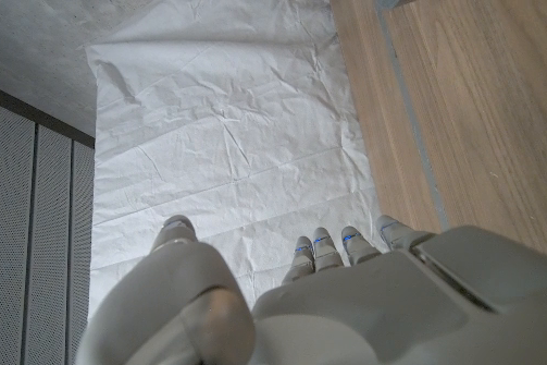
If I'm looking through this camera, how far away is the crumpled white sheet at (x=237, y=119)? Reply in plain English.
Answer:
68.0 centimetres, roughly.
